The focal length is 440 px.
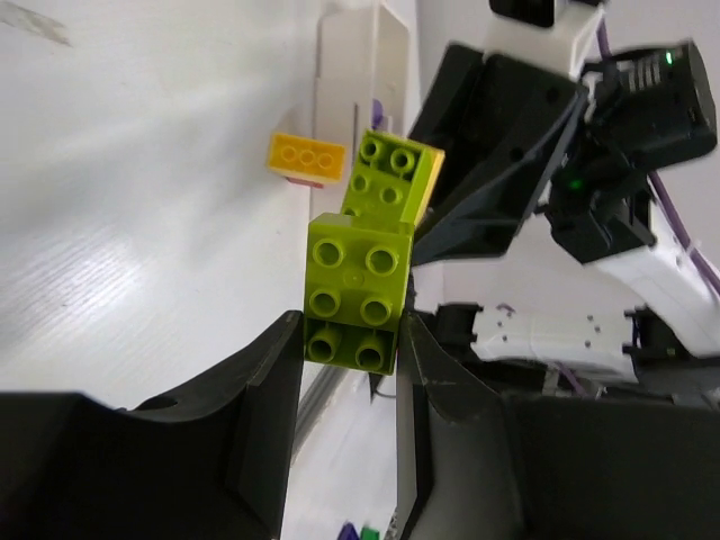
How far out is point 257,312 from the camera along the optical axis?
1.286 feet

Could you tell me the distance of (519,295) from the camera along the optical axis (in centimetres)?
93.2

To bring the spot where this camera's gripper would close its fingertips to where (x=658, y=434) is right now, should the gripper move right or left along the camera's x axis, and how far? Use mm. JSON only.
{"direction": "right", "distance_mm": 28}

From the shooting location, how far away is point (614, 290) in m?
0.84

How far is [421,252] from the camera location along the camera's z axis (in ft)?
0.74

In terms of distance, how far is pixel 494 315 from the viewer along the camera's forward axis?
612mm

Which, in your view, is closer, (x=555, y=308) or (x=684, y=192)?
(x=684, y=192)

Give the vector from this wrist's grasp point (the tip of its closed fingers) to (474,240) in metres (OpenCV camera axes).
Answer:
(0.072, -0.036, 0.106)

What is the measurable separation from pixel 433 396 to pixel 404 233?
2.55 inches

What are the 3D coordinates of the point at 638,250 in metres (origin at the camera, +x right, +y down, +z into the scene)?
(0.221, -0.019, 0.348)

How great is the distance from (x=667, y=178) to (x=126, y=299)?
77.5 centimetres

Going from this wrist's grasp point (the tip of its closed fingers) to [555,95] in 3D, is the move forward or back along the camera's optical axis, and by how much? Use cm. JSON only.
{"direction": "forward", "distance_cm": 6.8}

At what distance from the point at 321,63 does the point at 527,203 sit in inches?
10.65

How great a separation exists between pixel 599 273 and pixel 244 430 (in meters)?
0.89

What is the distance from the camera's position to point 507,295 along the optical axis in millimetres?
943

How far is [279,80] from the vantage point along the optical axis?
0.37 meters

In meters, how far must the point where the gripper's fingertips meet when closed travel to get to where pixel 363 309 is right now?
0.02

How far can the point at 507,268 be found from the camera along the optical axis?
0.90 metres

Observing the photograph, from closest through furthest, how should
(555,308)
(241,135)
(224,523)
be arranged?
(224,523), (241,135), (555,308)

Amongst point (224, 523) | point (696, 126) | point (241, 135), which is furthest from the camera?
point (241, 135)

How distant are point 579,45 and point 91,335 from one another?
12.32 inches

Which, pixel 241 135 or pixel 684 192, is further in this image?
pixel 684 192

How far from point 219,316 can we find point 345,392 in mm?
284

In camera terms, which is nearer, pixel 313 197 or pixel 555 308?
pixel 313 197

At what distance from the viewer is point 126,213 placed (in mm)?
260

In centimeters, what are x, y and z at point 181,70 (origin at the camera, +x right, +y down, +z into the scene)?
(-11.5, -13.1, 28.1)

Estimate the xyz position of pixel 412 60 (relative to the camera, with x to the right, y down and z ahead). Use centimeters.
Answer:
(7.8, -31.8, 65.4)
